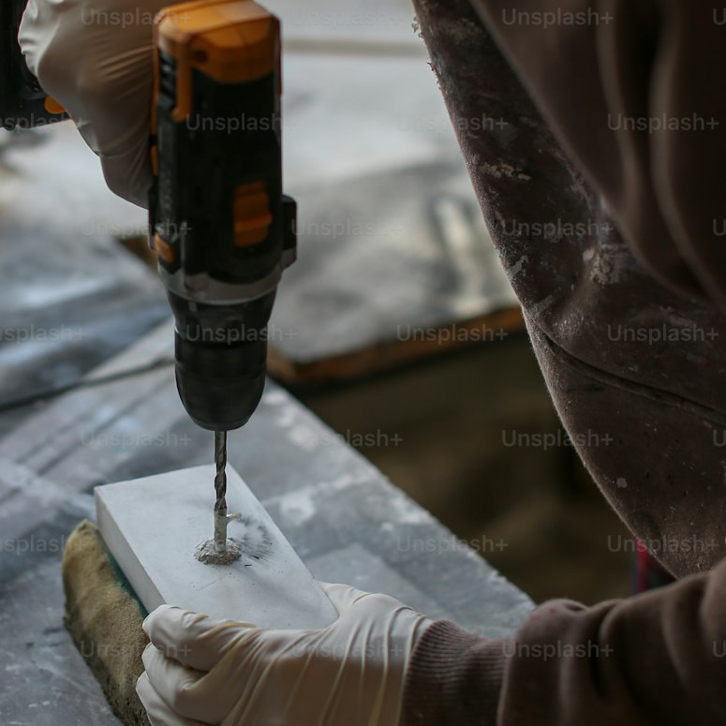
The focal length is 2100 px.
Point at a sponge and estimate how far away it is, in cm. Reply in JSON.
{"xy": [112, 637], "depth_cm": 92.5}
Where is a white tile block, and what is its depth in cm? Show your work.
Location: (176, 534)
Endpoints: (95, 492), (333, 615)
Size in the image = √((333 − 95)² + (615 − 492)²) = 268 px
Actual size ≈ 12.0 cm
Distance from the camera = focal length × actual size / size in the image = 2100 × 12.0 / 268 = 94.0 cm
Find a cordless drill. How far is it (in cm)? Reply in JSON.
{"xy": [188, 151], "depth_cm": 81.9}
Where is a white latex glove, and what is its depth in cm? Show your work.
Location: (288, 702)
Endpoints: (137, 688), (400, 713)
Size in the image = √((400 − 137)² + (713 − 688)²) = 264 px
Actual size ≈ 10.6 cm
Distance from the camera = focal length × actual size / size in the image = 2100 × 10.6 / 264 = 84.3 cm
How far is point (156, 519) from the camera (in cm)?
95.8
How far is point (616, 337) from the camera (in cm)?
85.2
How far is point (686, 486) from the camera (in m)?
0.87
